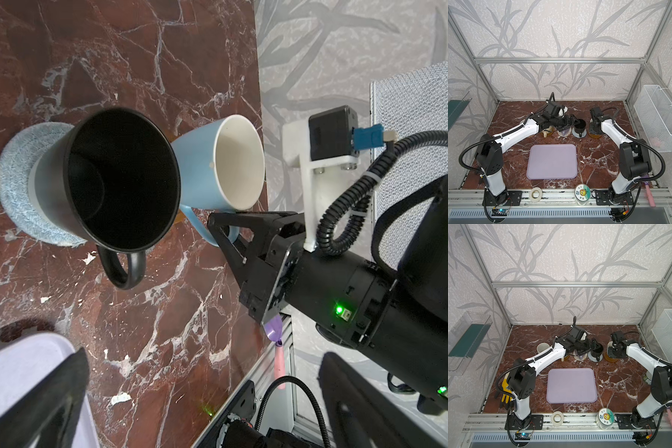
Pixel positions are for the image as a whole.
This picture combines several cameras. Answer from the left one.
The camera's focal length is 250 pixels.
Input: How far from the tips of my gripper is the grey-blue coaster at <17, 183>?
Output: 202 mm
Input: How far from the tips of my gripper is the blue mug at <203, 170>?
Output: 159 mm
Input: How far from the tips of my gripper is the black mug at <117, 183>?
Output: 189 mm
